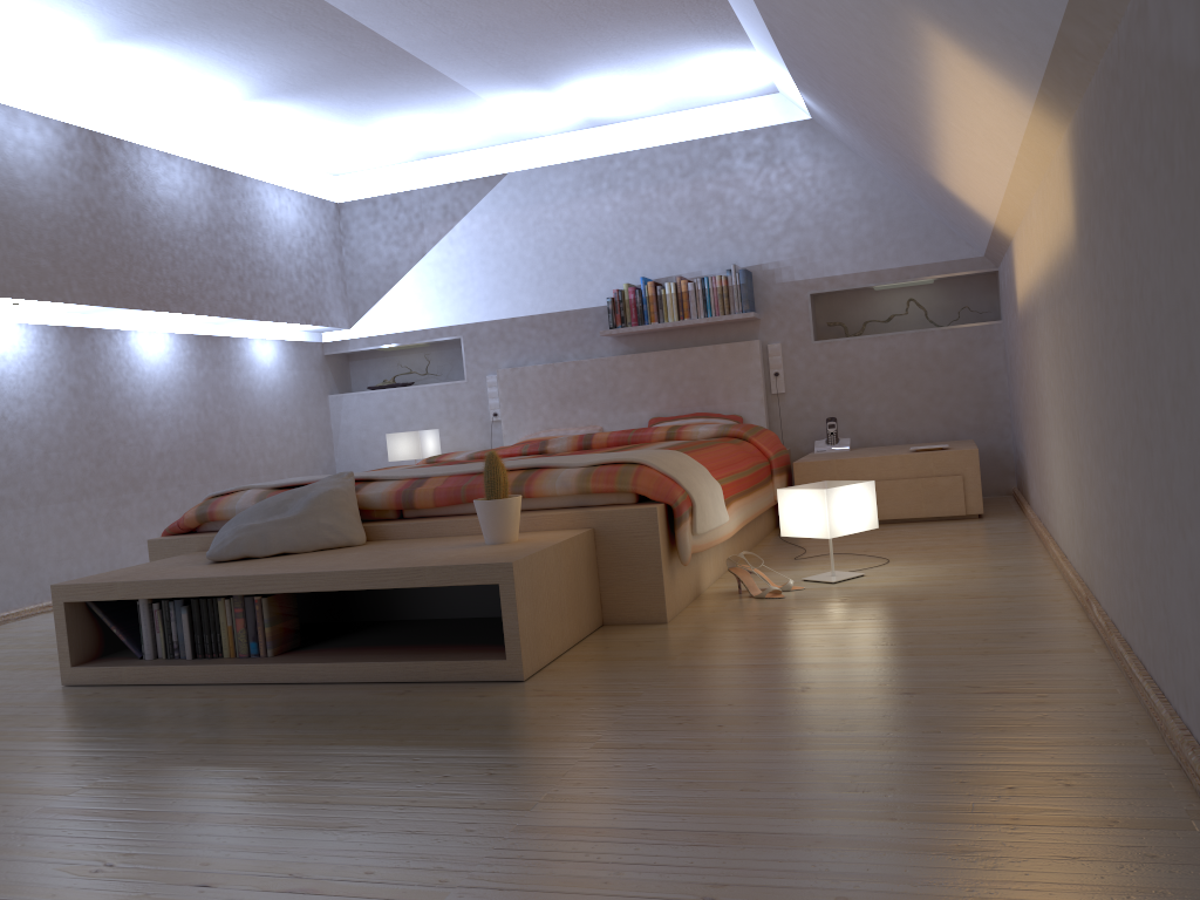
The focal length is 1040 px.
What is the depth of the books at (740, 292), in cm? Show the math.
Edge pixels: (735, 264), (739, 313)
Real size ≈ 27.9 cm
Size in the image = √((739 - 735)² + (313 - 264)²) = 49 px
Distance = focal length × real size / size in the image = 1040 × 27.9 / 49 = 592.2 cm
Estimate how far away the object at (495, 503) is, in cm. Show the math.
Edge pixels: (488, 451), (514, 542)
Real size ≈ 27.9 cm
Size in the image = √((514 - 488)² + (542 - 451)²) = 95 px
Distance = focal length × real size / size in the image = 1040 × 27.9 / 95 = 305.4 cm
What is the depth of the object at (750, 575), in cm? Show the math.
Edge pixels: (743, 553), (776, 598)
Real size ≈ 18.8 cm
Size in the image = √((776 - 743)² + (598 - 553)²) = 56 px
Distance = focal length × real size / size in the image = 1040 × 18.8 / 56 = 349.1 cm
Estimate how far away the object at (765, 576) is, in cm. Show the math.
Edge pixels: (731, 557), (804, 588)
Real size ≈ 27.0 cm
Size in the image = √((804 - 731)² + (588 - 557)²) = 79 px
Distance = focal length × real size / size in the image = 1040 × 27.0 / 79 = 355.4 cm
